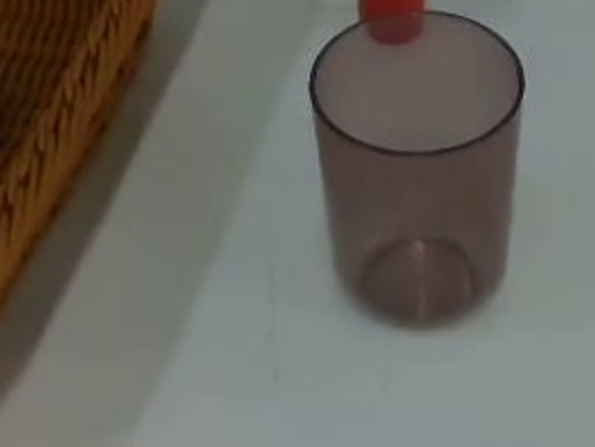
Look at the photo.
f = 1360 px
Question: Q: distance between the spot at <270, 387> and the basket at <72, 149>?
Answer: 11.0 centimetres

Question: Please estimate how far the spot at <165, 302> lies from the spot at <250, 149>.
Answer: 8.5 centimetres

Question: Would you say the basket at <72, 149> sits under 100 centimetres away from the camera? Answer yes or no.
Answer: yes

Question: Is the spot at <420, 266> further away from the camera than the spot at <167, 176>? Answer yes or no.
Answer: no

